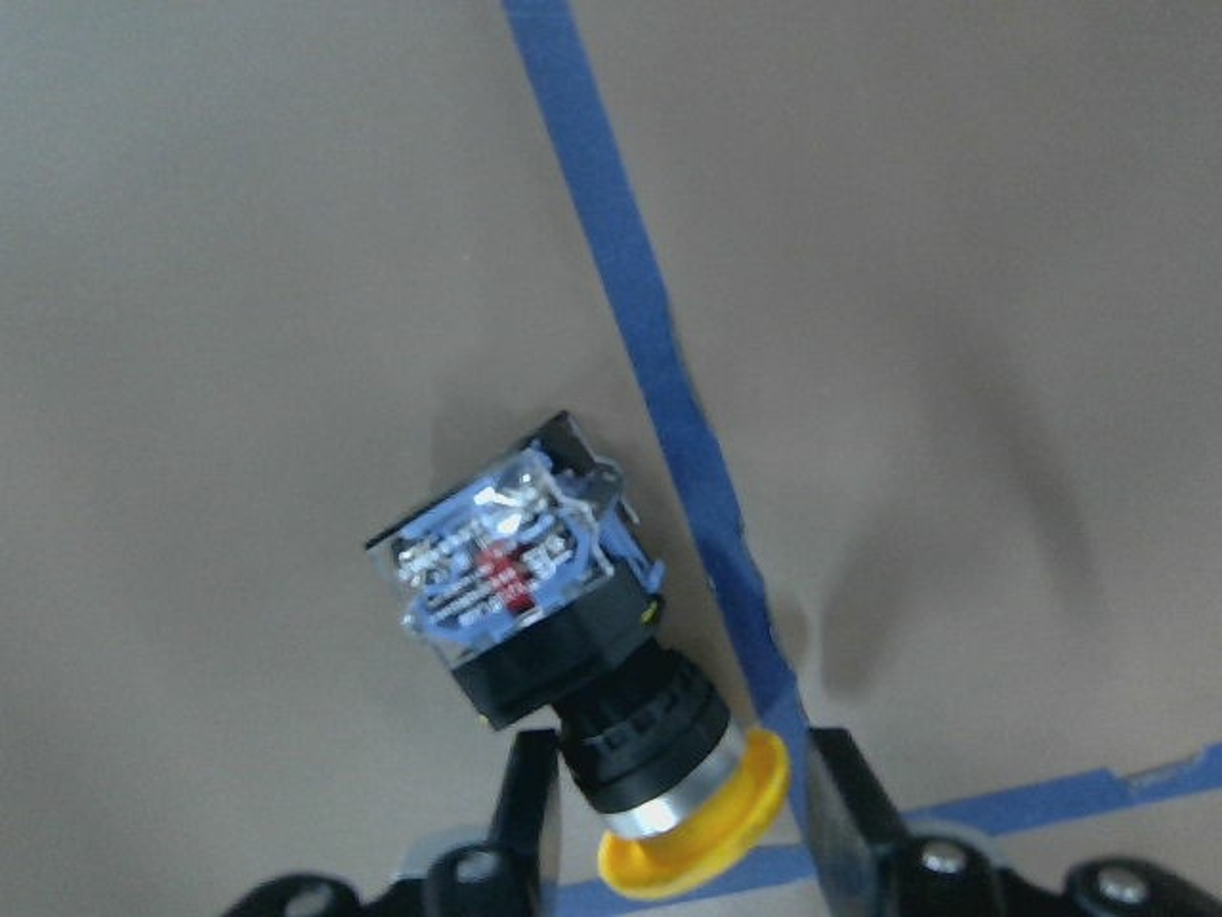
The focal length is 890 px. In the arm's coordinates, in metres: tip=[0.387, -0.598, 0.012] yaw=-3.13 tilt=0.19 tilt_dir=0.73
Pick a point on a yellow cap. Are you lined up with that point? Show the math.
Yellow cap: at (669, 864)
Spot straight below the gripper: (680, 781)
Error right in the image ≈ 0.000 m
Error up in the image ≈ -0.003 m
Image right, in the arm's axes = (cos(yaw), sin(yaw)) = (cos(-3.13), sin(-3.13)) = (-1.000, -0.012)
Image up, in the arm's axes = (-sin(yaw), cos(yaw)) = (0.012, -1.000)
Move = error right × image right + error up × image up = 0.000 × (-1.000, -0.012) + (-0.003) × (0.012, -1.000) = (0.000, 0.003) m
Goal = tip + move = (0.387, -0.598) + (0.000, 0.003) = (0.387, -0.595) m
Length of the move = √(0.000² + 0.003²) = 0.003 m
Lined up (within 0.02 m)? 0.003 < 0.02, so yes
